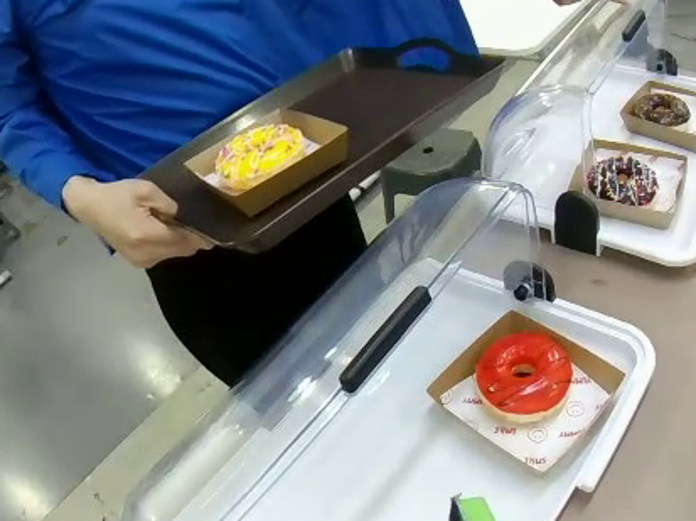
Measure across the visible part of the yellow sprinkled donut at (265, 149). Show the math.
Actual size: about 9.1 cm
Edges: (219, 173), (298, 131)
Size in pixels = sqrt((298 - 219)^2 + (173 - 131)^2) = 89 px
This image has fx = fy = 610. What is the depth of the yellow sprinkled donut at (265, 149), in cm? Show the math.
Distance = focal length * actual size / size in pixels = 610 * 9.1 / 89 = 62.4 cm
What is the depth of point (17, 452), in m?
2.11
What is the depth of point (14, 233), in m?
3.40
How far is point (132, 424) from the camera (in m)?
2.01
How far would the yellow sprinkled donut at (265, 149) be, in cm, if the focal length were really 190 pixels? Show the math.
Distance = focal length * actual size / size in pixels = 190 * 9.1 / 89 = 19.4 cm
